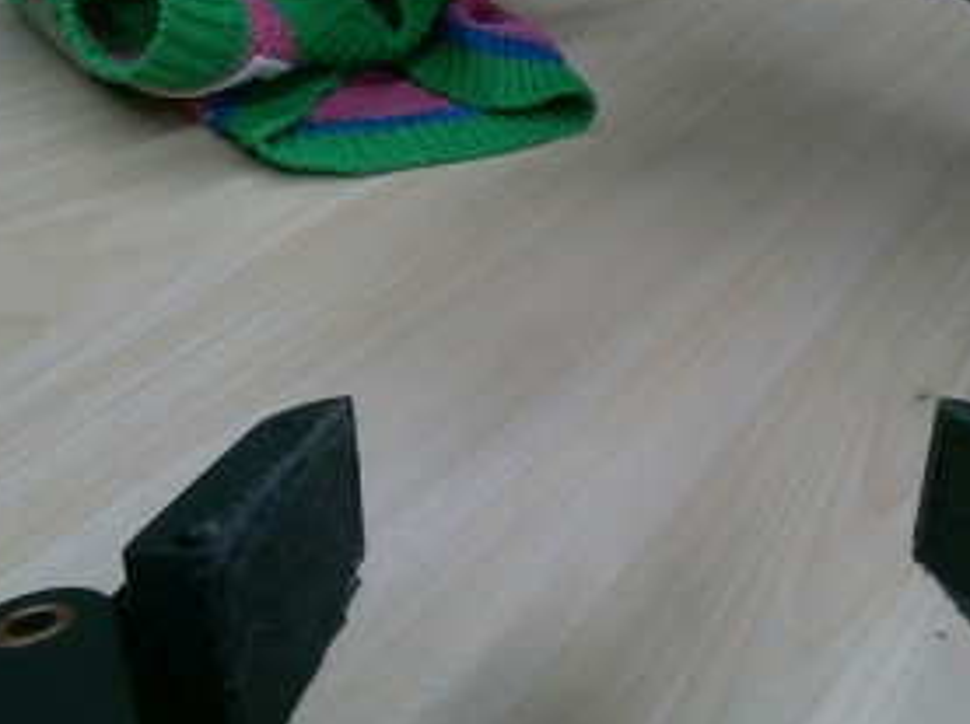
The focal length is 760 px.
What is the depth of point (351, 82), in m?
0.233
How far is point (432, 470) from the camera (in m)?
0.162
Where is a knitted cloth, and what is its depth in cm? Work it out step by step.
Position in the image: (358, 71)
Edges: (96, 75), (576, 75)
Span in pixels = 576 - 96 = 480 px
True span: about 13.4 cm
Depth = focal length * true span / span in pixels = 760 * 13.4 / 480 = 21.2 cm
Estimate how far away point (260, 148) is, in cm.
20.4
